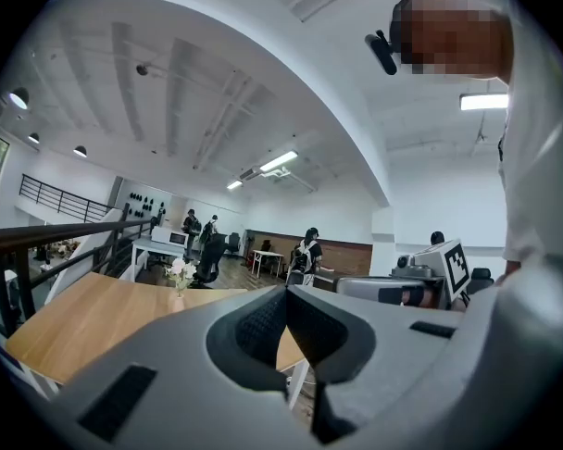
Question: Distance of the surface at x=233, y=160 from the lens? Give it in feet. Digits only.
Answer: 13.4

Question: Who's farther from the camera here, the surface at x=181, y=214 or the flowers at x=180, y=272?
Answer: surface at x=181, y=214

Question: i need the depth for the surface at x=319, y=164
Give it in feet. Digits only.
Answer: 10.1

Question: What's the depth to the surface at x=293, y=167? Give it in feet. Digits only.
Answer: 11.8

